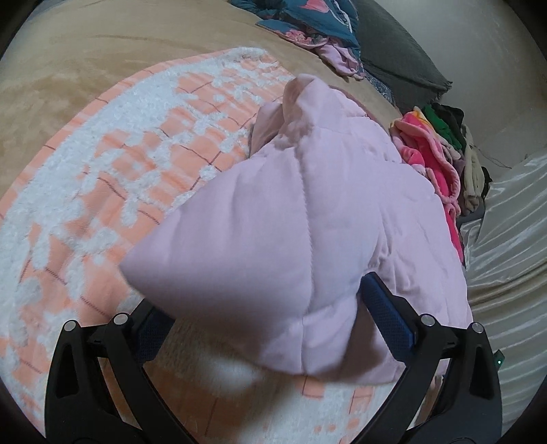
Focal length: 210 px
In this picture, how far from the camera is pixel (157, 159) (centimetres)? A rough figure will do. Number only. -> 16
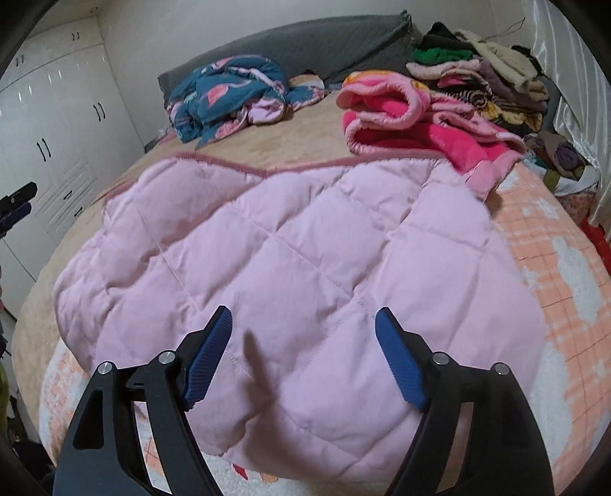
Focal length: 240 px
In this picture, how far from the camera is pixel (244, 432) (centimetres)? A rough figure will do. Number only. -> 10
